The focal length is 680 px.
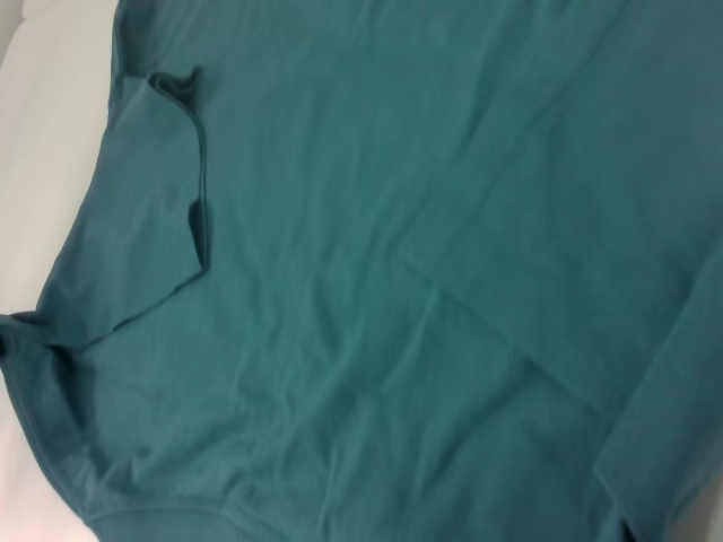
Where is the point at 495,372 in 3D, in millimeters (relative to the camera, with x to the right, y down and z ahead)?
(44, 34, 237)

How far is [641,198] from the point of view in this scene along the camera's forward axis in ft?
0.73

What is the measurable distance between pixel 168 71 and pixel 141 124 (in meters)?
0.04

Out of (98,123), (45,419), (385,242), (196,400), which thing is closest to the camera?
(385,242)

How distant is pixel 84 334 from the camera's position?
0.44 m

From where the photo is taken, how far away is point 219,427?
1.070 feet

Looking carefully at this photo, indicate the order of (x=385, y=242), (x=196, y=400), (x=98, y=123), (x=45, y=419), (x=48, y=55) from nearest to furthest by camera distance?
(x=385, y=242), (x=196, y=400), (x=45, y=419), (x=98, y=123), (x=48, y=55)

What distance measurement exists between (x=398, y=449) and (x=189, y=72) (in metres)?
0.31

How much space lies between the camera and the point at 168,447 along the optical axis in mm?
346

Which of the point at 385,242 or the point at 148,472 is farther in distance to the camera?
the point at 148,472

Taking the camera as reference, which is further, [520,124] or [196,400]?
[196,400]

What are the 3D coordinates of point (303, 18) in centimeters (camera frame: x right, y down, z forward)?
(-3.7, -14.5, 38.9)

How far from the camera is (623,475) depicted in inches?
7.93

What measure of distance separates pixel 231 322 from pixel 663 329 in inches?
8.34

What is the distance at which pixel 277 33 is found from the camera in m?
0.40

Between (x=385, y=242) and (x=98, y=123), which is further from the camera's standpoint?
(x=98, y=123)

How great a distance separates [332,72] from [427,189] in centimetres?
10.8

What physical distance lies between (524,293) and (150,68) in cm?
37.3

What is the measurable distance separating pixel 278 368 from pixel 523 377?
124mm

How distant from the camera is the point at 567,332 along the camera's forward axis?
0.22 m

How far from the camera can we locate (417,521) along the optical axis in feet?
0.78

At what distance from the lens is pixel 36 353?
1.510ft

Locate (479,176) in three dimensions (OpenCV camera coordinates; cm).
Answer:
(4.3, -3.8, 26.7)
